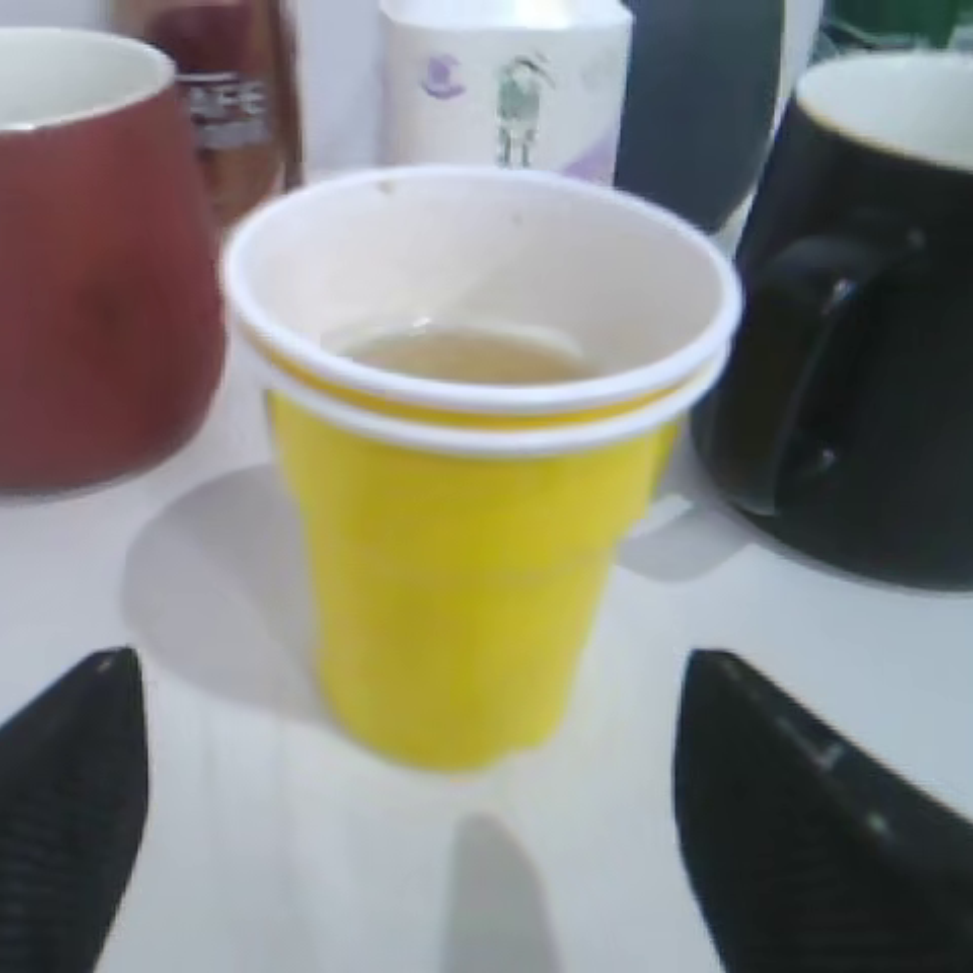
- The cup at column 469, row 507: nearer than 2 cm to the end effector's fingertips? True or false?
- false
